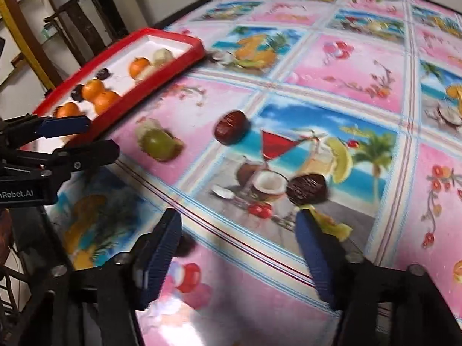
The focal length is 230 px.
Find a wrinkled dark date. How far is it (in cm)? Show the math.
Location: (307, 189)
Edge pixels: (286, 192), (327, 186)
Apparent span = sqrt((327 - 286)**2 + (192 - 186)**2) = 41 px
Actual span ~ 2.7 cm
Depth = focal length * actual span / apparent span = 230 * 2.7 / 41 = 15.1 cm
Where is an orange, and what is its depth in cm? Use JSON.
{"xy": [94, 87], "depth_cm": 27.5}
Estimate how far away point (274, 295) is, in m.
0.116
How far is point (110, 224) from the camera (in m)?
0.169
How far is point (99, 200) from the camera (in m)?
0.187
